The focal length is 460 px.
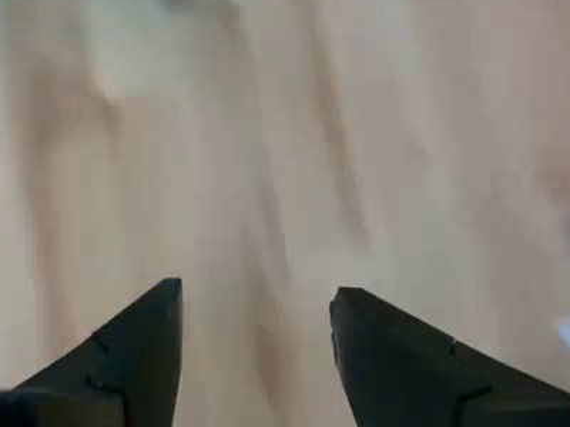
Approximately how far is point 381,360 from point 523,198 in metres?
0.20

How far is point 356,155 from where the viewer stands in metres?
0.25

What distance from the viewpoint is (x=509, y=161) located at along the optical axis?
254mm

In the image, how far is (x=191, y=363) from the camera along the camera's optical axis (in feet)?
0.76

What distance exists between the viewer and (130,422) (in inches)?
2.38

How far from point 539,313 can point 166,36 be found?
24.7 centimetres

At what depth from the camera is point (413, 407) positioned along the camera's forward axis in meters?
0.07

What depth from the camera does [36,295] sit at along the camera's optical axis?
238 millimetres

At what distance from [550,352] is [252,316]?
143 mm

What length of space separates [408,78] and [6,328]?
25.9cm

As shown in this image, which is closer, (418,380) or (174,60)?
(418,380)

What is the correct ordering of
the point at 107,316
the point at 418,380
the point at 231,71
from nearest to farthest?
the point at 418,380, the point at 107,316, the point at 231,71

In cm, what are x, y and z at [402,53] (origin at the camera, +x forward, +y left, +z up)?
(26.5, -6.3, 8.8)

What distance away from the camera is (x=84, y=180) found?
251mm

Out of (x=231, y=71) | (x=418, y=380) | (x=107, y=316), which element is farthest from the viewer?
(x=231, y=71)

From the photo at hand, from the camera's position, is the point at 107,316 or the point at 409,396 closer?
the point at 409,396

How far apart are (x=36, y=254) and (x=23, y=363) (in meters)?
0.06

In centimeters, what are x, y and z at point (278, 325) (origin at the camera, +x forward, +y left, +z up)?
(23.7, 0.4, -5.7)

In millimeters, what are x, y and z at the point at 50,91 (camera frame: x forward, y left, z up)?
(260, 140, 73)

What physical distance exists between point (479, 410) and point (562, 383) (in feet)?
0.69

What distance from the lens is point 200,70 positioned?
26.3 centimetres

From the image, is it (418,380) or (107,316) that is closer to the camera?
(418,380)

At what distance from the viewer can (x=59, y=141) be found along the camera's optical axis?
255mm
